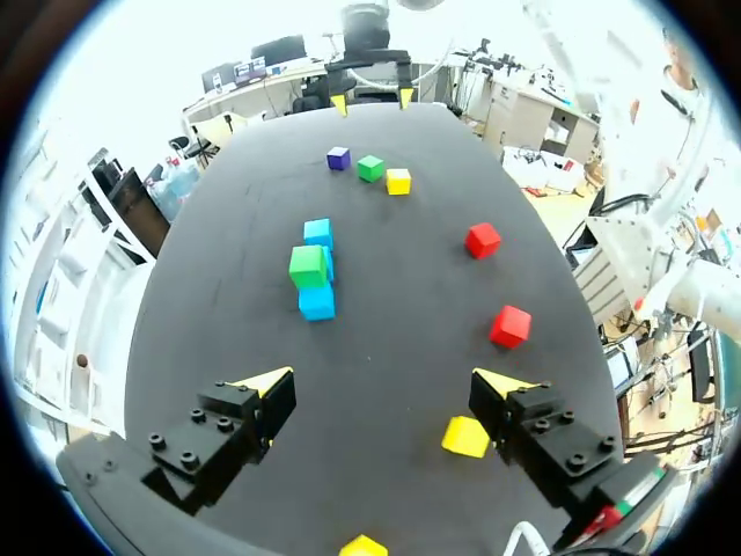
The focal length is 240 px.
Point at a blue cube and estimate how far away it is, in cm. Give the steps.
Position in the image: (315, 300)
Opposite edges: (298, 304), (333, 300)
Apparent span = sqrt((333 - 298)**2 + (304 - 300)**2) = 35 px
Real span ~ 3.4 cm
Depth = focal length * real span / apparent span = 240 * 3.4 / 35 = 23.3 cm
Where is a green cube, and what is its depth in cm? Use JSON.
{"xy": [307, 269], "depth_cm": 21.2}
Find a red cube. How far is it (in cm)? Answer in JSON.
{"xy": [511, 330], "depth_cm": 21.0}
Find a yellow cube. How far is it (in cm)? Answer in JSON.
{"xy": [397, 176], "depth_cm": 33.4}
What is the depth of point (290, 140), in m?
0.48
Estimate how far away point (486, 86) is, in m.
1.53
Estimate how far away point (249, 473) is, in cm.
16.0
